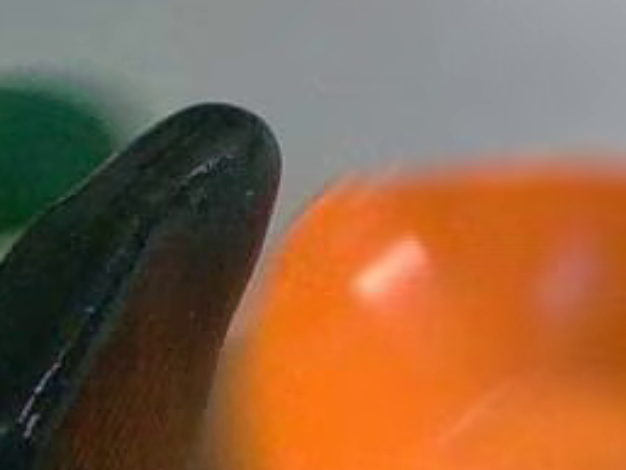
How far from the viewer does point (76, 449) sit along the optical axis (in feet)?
0.220

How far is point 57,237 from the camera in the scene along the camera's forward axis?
0.252 ft

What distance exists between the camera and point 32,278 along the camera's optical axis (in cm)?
7.3

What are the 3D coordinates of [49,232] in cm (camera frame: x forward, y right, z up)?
(7.7, -1.9, 0.0)

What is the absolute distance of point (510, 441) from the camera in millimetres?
308

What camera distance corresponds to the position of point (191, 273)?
0.084 meters

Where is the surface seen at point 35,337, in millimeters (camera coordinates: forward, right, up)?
(68, -17, -6)

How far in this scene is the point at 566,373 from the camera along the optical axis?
314 mm

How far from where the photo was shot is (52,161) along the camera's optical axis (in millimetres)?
300

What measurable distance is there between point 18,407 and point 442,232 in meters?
0.253

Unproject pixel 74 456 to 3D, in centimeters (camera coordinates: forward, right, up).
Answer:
(6.7, -1.4, -1.3)

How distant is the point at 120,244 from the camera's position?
0.247 feet

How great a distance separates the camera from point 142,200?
0.081 m
